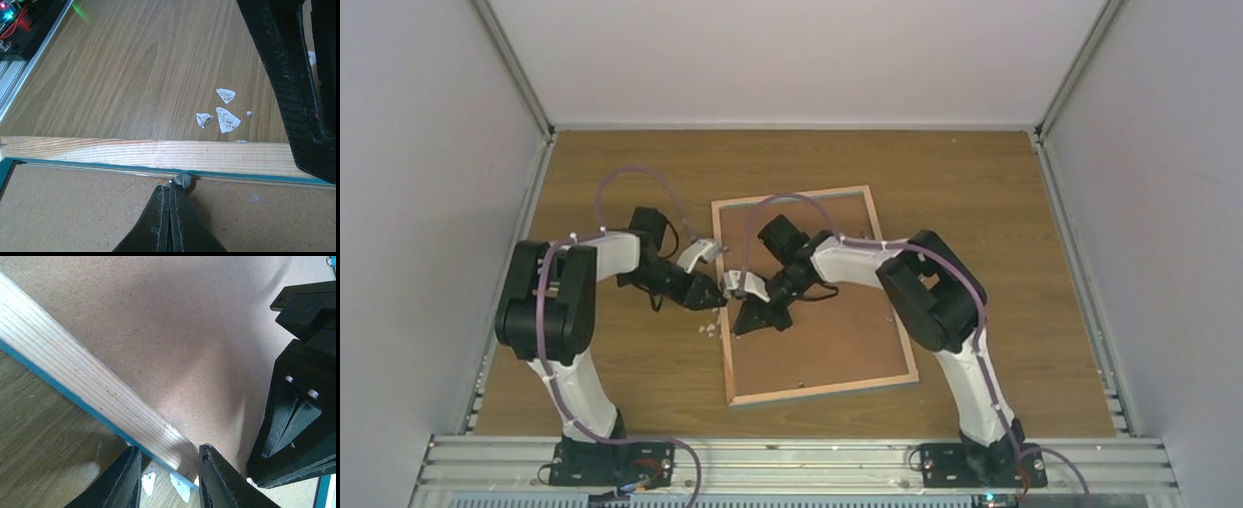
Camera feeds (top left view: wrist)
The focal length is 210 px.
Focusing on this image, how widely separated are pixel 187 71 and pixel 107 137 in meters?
0.071

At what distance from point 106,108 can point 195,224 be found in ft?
0.376

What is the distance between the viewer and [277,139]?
4.16 inches

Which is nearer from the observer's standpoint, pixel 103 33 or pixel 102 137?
pixel 102 137

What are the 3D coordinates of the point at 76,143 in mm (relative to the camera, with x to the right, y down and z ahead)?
(-61, 11, 136)

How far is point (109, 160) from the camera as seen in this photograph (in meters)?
0.119

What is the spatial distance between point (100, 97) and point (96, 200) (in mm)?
77

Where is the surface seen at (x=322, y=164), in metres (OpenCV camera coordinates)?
(0.054, 0.013, 0.071)

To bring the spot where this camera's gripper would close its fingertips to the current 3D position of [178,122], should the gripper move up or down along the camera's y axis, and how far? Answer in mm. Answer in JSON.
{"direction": "up", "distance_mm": 36}

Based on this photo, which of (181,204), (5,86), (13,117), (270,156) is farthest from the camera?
(5,86)

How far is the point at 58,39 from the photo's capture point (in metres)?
0.215

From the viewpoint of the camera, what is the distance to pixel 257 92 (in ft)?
0.392

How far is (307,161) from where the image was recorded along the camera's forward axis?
0.248ft

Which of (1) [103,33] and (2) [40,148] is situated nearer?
(2) [40,148]

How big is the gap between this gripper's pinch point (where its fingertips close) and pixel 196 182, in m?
0.017

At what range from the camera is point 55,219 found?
120mm

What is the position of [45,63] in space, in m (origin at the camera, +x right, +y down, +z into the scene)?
(-0.124, -0.064, 0.204)

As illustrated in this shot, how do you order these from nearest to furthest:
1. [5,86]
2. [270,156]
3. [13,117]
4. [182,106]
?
[270,156], [182,106], [13,117], [5,86]

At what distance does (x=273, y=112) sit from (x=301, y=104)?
4.6 centimetres

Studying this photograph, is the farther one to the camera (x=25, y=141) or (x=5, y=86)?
(x=5, y=86)

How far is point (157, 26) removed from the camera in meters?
0.172

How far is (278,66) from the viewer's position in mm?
68

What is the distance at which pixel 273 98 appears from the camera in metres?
0.115

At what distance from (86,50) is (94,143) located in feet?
0.350

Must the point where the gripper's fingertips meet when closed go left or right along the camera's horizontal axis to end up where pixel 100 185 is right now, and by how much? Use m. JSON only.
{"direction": "left", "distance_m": 0.042}

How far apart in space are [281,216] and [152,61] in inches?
5.07

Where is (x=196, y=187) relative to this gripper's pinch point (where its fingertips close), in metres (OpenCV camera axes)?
(0.013, -0.002, 0.008)
